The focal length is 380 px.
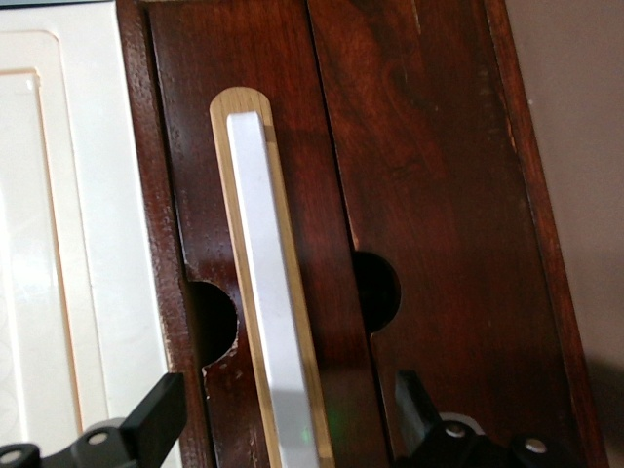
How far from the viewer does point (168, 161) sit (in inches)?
7.09

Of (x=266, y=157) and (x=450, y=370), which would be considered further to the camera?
(x=450, y=370)

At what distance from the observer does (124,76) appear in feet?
0.594

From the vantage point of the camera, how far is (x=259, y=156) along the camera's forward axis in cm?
15.3

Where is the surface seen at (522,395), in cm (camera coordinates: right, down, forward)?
(10.4, 7.9, 18.9)

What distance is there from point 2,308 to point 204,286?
0.290 ft

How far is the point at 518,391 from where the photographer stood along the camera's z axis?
0.189m

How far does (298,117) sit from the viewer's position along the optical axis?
18.6cm

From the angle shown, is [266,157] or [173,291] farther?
[173,291]

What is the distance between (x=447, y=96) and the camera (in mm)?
195

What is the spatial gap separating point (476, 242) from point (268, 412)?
13.1 cm

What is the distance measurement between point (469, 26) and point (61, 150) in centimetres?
21.4

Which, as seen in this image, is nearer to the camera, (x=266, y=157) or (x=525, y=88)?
(x=266, y=157)

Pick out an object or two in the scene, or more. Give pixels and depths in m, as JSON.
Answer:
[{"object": "white handle", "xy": [265, 283], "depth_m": 0.148}]

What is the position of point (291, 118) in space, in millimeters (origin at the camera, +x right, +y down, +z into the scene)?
(-12, -59, 186)

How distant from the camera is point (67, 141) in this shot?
17.7 cm

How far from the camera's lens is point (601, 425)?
190 millimetres

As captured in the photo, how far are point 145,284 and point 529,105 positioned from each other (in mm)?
214
